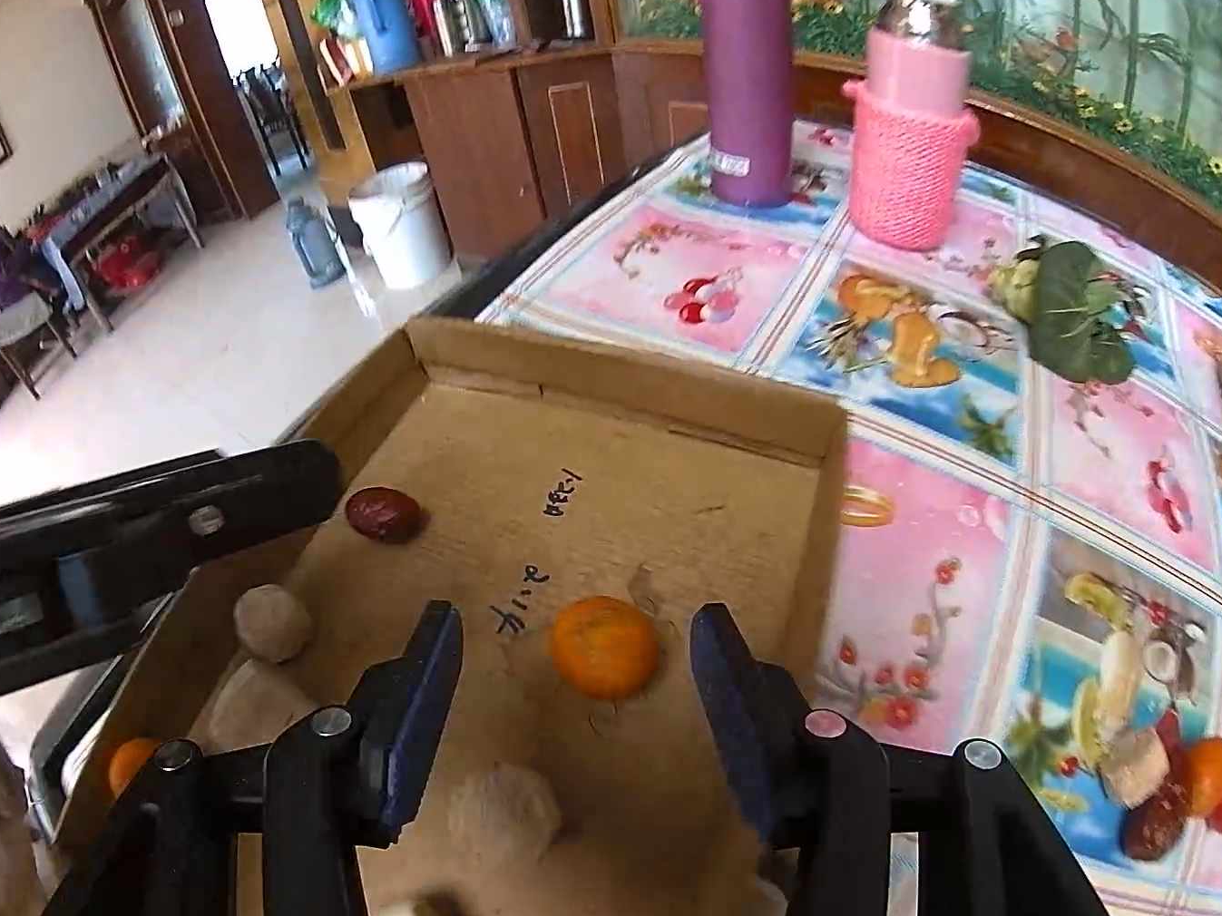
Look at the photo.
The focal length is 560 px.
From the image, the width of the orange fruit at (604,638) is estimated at 3.2 cm.
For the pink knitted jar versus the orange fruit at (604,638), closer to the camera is the orange fruit.
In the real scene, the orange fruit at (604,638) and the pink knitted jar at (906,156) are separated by 32.3 cm, point to point.
